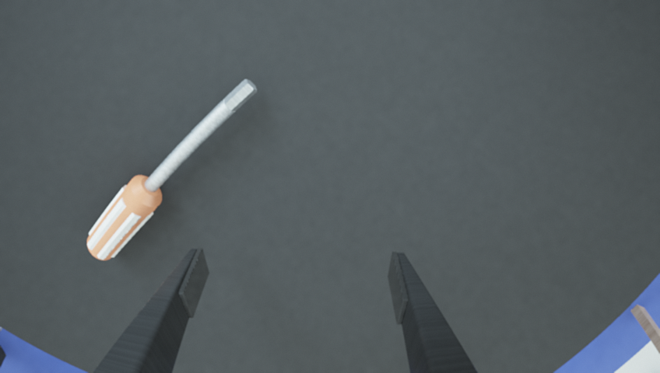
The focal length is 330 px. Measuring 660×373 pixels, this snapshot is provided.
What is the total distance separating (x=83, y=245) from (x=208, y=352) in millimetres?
104

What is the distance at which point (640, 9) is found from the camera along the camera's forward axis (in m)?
0.090

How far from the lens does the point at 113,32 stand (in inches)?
3.52

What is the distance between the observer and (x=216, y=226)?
13.5cm

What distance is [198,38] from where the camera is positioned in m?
0.095

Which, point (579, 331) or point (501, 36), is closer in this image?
point (501, 36)

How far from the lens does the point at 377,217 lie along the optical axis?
0.451ft

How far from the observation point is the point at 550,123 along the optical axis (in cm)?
11.9

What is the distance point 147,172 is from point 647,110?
245 mm

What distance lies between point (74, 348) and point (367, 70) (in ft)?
0.955

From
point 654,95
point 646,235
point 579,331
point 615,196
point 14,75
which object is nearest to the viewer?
point 14,75

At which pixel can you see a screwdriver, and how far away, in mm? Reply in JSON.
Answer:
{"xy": [147, 189], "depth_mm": 111}

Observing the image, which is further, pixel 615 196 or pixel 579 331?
pixel 579 331

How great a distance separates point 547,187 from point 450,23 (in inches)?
3.68

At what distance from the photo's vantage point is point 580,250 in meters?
0.166

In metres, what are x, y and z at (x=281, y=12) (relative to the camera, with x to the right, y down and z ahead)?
(-0.015, -0.054, 0.094)

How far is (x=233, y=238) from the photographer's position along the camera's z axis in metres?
0.139

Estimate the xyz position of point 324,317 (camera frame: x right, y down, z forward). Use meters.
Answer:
(-0.003, 0.071, 0.171)
